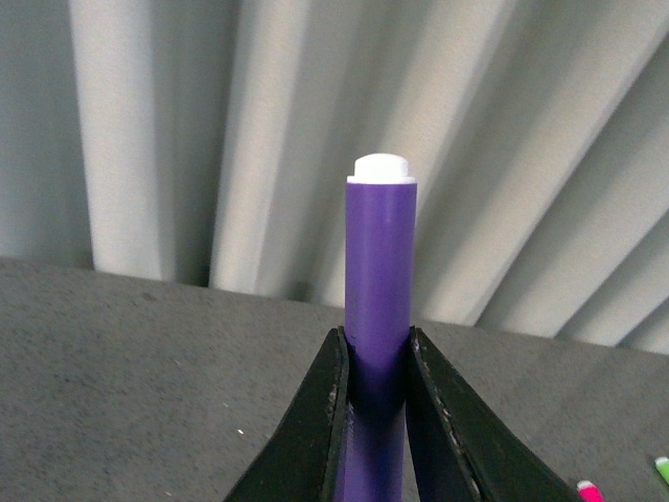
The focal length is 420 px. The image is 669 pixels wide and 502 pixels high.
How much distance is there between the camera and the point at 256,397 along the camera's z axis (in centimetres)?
35.7

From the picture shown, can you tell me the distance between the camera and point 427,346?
0.091m

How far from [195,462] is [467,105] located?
0.347 metres

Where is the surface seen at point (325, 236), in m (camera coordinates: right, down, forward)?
(-0.010, -0.023, 0.466)

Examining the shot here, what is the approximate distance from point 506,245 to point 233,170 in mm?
288

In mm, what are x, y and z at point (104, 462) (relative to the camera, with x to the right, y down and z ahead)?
(-158, 140, 283)

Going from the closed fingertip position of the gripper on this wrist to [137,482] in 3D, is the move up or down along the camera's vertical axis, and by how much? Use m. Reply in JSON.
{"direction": "down", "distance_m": 0.130}

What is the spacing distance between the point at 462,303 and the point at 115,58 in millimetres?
416

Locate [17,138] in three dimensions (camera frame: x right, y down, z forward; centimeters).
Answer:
(-27.0, -10.1, 35.2)

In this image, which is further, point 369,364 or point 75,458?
point 75,458

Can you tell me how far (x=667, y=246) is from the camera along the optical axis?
1.597 ft

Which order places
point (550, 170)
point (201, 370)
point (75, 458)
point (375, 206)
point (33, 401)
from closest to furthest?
point (375, 206), point (75, 458), point (33, 401), point (201, 370), point (550, 170)

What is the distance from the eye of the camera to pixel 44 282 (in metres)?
0.394

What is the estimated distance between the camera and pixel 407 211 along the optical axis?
8.7 centimetres

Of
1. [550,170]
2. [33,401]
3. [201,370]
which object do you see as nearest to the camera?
[33,401]

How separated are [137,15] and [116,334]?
10.12 inches

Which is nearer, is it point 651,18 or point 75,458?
point 75,458

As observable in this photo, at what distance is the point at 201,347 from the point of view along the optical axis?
385mm

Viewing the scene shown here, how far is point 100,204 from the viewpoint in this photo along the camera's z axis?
0.381 metres

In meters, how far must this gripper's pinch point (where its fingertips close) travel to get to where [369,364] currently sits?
0.013

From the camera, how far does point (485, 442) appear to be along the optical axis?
64 millimetres

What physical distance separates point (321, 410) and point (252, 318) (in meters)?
0.375

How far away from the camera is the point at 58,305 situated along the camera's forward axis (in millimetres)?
377

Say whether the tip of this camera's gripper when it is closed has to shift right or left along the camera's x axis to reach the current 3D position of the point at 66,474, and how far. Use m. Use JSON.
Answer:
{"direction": "left", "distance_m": 0.184}

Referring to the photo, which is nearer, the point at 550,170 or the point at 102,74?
the point at 102,74

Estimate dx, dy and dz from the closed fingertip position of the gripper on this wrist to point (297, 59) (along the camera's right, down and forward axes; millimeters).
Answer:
(-36, -168, 205)

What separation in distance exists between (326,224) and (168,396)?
23.0cm
